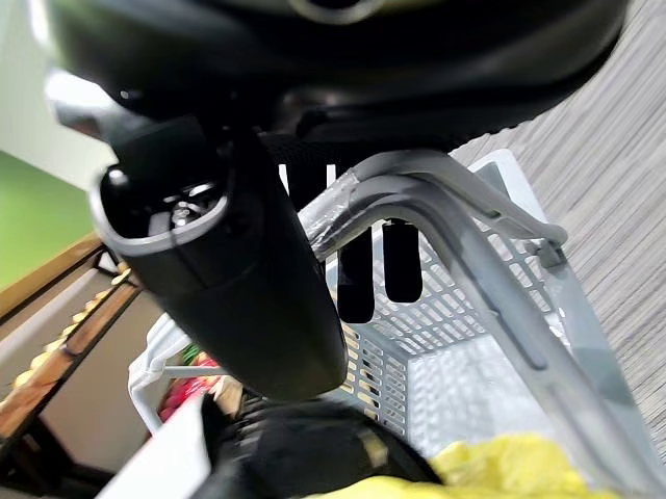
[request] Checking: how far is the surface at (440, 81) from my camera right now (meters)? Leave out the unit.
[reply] 0.058
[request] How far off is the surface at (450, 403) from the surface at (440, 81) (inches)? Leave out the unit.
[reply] 16.3
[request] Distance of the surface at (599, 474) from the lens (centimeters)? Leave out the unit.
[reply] 9.1
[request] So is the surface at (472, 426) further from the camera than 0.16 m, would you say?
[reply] Yes.
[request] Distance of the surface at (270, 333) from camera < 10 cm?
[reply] Yes.
